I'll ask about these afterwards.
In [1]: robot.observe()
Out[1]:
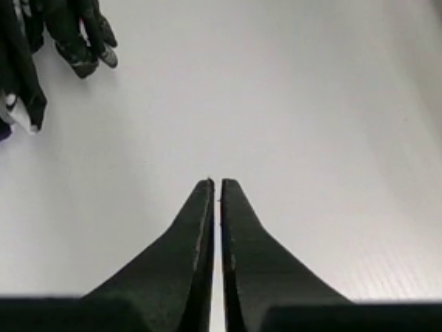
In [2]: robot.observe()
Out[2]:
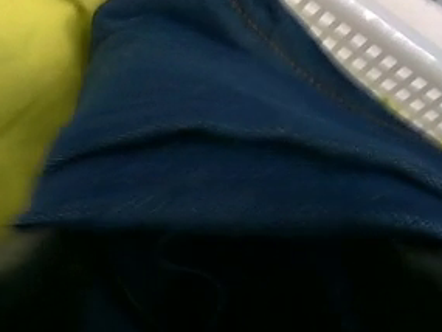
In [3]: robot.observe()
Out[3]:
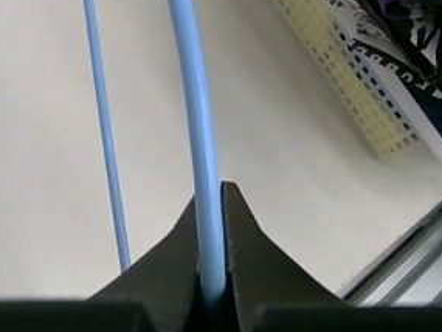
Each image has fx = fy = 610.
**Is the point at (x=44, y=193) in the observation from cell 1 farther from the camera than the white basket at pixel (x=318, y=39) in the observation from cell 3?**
No.

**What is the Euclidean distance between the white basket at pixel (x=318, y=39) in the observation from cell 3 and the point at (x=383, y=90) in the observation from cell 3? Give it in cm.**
8.1 cm.

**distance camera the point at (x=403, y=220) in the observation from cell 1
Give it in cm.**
43.6 cm.

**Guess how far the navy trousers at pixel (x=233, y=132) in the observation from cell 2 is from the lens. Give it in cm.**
12.7 cm.

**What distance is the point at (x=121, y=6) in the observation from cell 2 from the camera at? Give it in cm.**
27.5 cm.

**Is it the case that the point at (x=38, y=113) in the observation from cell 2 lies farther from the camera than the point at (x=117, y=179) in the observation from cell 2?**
Yes.

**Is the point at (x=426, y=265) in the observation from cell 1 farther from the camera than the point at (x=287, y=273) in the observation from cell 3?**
Yes.

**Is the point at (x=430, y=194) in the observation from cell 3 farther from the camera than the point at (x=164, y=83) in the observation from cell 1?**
Yes.

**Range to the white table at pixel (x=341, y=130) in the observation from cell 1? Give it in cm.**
45.4 cm.

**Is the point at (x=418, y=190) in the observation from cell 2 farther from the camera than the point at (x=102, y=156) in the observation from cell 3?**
No.

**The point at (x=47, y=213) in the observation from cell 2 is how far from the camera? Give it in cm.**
11.8 cm.

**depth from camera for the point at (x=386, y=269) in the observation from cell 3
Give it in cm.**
50.3 cm.

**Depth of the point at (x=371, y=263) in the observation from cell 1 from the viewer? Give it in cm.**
42.6 cm.

